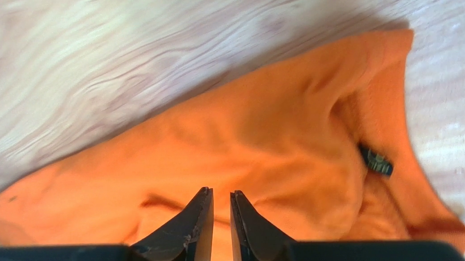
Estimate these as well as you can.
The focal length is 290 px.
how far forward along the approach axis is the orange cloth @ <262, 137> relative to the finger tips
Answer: 3.3 centimetres.
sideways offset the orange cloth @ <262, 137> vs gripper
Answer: 2.4 centimetres to the right.
